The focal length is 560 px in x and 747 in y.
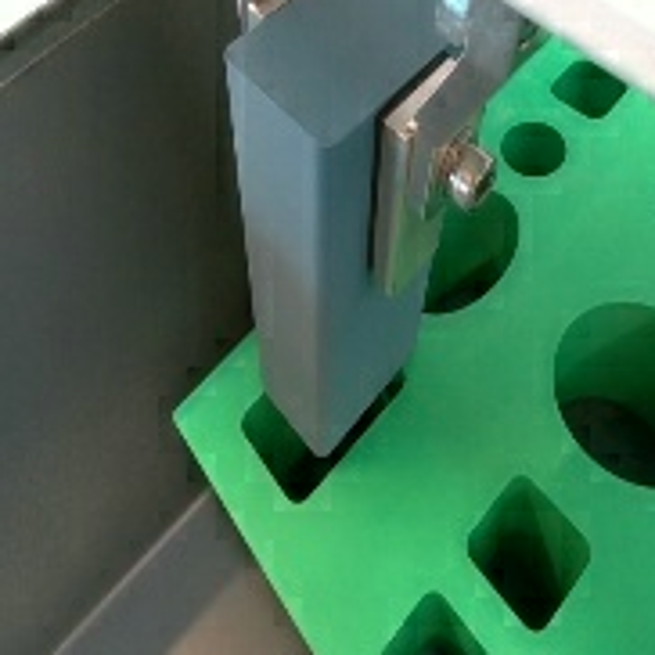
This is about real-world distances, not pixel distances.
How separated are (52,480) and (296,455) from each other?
3.63 inches

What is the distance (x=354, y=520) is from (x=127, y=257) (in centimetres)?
10.3

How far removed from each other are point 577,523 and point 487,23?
117mm

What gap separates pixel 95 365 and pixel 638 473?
0.679ft

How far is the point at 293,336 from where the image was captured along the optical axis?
0.150 meters

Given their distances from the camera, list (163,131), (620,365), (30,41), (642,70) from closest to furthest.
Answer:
1. (642,70)
2. (30,41)
3. (163,131)
4. (620,365)

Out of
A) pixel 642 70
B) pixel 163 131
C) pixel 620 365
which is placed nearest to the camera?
pixel 642 70

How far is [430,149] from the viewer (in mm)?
110

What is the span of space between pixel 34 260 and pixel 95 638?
0.118m

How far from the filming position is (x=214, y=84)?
19.8 centimetres

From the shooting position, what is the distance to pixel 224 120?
0.204m

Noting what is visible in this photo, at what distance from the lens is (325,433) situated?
173mm

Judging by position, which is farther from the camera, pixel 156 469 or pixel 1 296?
pixel 156 469

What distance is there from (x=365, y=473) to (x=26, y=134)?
0.131 m

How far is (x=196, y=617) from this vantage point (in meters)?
0.222

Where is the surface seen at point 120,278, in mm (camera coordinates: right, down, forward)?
(-73, -13, 197)

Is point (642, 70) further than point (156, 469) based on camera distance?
No

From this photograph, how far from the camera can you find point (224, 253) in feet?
0.720

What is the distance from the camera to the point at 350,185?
0.379ft

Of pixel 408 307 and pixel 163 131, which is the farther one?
pixel 163 131

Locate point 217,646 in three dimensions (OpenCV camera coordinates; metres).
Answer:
(-0.042, 0.092, 0.216)

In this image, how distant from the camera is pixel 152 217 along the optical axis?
198 millimetres

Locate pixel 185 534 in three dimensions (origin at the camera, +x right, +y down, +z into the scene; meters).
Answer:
(-0.060, 0.066, 0.238)
